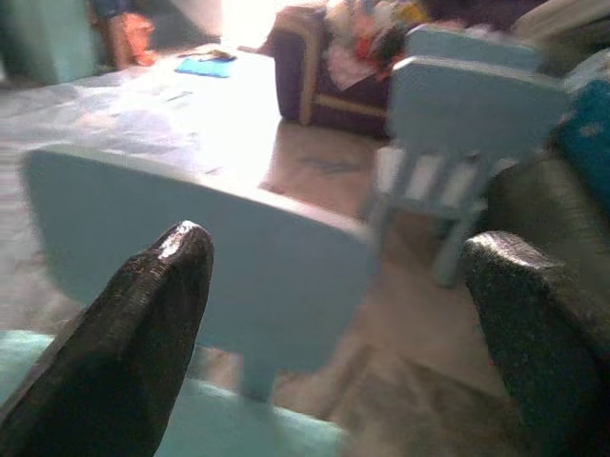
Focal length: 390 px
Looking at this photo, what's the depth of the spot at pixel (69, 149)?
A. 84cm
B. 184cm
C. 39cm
C
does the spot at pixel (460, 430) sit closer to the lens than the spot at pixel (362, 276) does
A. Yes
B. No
B
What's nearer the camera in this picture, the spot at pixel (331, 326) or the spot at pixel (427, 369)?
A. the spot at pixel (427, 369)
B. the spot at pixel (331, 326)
B
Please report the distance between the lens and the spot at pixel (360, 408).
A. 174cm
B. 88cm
B
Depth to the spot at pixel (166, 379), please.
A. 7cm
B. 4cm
A
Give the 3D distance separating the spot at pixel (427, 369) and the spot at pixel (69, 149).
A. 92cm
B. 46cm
A
